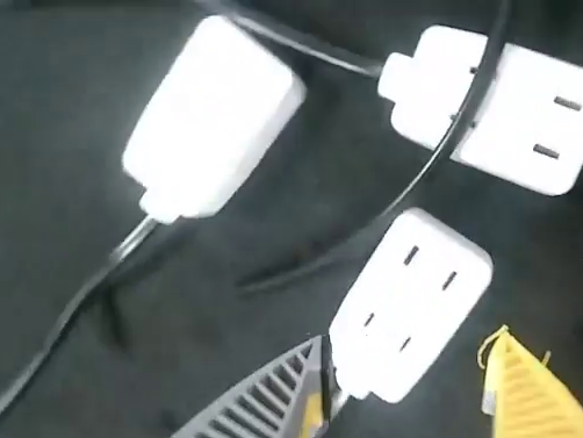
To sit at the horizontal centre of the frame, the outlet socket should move left.
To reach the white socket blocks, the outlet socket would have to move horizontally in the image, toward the left.
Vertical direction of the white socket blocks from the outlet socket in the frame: up
